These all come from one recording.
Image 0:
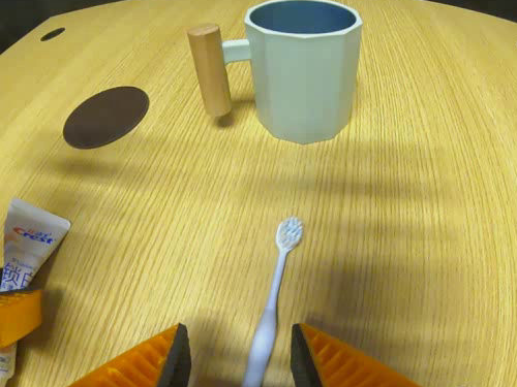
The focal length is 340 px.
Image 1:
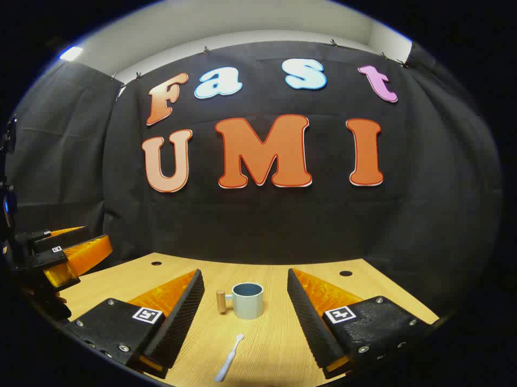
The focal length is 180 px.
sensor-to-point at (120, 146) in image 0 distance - 26 centimetres.
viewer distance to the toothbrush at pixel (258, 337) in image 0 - 16 centimetres.
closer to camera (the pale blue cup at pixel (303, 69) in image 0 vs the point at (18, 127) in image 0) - The pale blue cup at pixel (303, 69) in image 0.
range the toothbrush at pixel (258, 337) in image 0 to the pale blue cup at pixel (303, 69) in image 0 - 18 centimetres.
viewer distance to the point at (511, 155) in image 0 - 22 centimetres.
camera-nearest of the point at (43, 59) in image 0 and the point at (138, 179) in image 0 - The point at (138, 179) in image 0.
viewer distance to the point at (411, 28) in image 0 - 36 centimetres.
